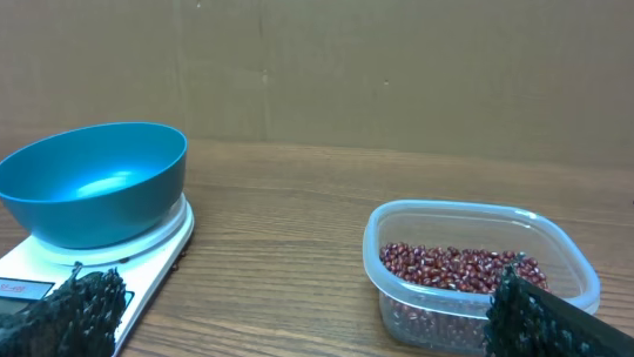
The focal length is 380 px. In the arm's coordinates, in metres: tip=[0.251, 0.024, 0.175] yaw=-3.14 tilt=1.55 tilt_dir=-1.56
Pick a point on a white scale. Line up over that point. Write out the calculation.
White scale: pixel (33, 270)
Where the gripper would land: below the image
Error right in the image ≈ -0.245 m
Error up in the image ≈ 0.183 m
Image right, in the arm's axes = (cos(yaw), sin(yaw)) = (cos(-3.14), sin(-3.14)) = (-1.000, -0.002)
Image up, in the arm's axes = (-sin(yaw), cos(yaw)) = (0.002, -1.000)
Move = error right × image right + error up × image up = -0.245 × (-1.000, -0.002) + 0.183 × (0.002, -1.000) = (0.245, -0.183) m
New position = tip + move = (0.251, 0.024) + (0.245, -0.183) = (0.496, -0.159) m
Length of the move = √(0.245² + (-0.183)²) = 0.306 m
Lined up before moving (within 0.02 m)? 0.306 ≥ 0.02, so no
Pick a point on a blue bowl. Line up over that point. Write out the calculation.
Blue bowl: pixel (87, 186)
Where the gripper would land: below the image
Error right in the image ≈ -0.248 m
Error up in the image ≈ 0.289 m
Image right, in the arm's axes = (cos(yaw), sin(yaw)) = (cos(-3.14), sin(-3.14)) = (-1.000, -0.002)
Image up, in the arm's axes = (-sin(yaw), cos(yaw)) = (0.002, -1.000)
Move = error right × image right + error up × image up = -0.248 × (-1.000, -0.002) + 0.289 × (0.002, -1.000) = (0.249, -0.289) m
New position = tip + move = (0.251, 0.024) + (0.249, -0.289) = (0.500, -0.265) m
Length of the move = √(0.249² + (-0.289)²) = 0.381 m
Lined up before moving (within 0.02 m)? 0.381 ≥ 0.02, so no
